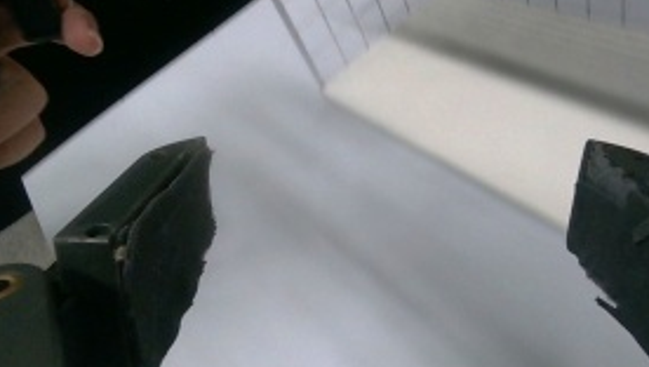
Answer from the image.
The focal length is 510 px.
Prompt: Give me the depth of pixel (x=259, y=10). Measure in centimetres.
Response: Roughly 56.9 cm.

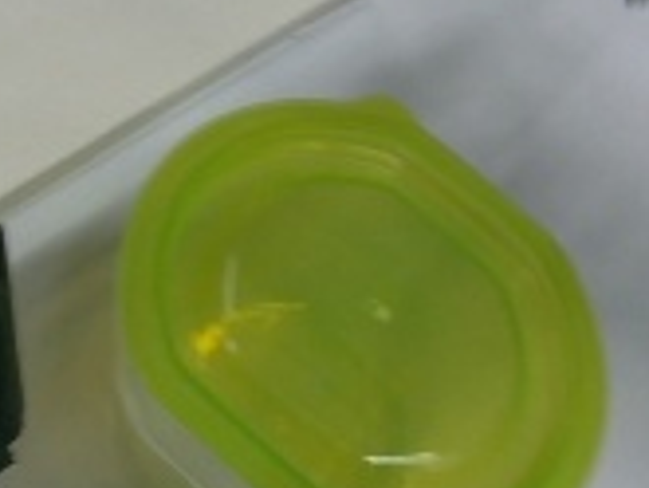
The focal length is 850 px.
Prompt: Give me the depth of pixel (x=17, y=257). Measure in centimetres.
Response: Roughly 21.1 cm.

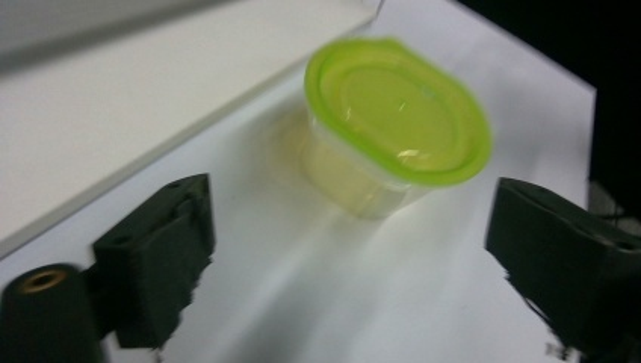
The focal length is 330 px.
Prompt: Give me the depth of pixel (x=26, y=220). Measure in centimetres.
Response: Roughly 13.1 cm.

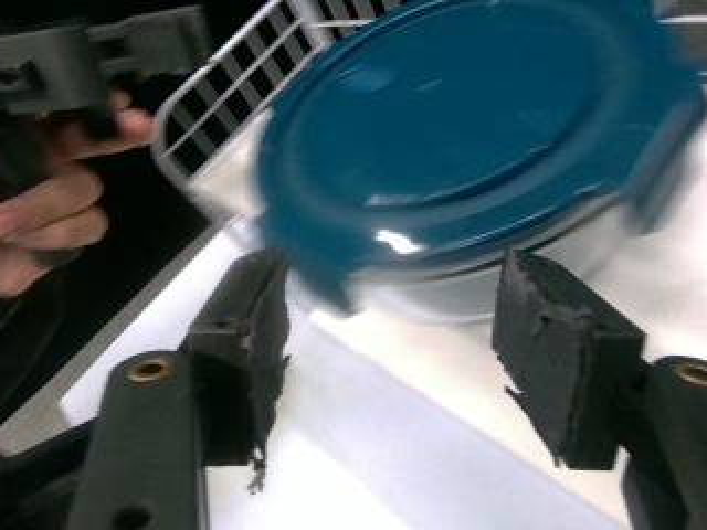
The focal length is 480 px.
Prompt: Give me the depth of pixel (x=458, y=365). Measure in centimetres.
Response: Roughly 37.9 cm.

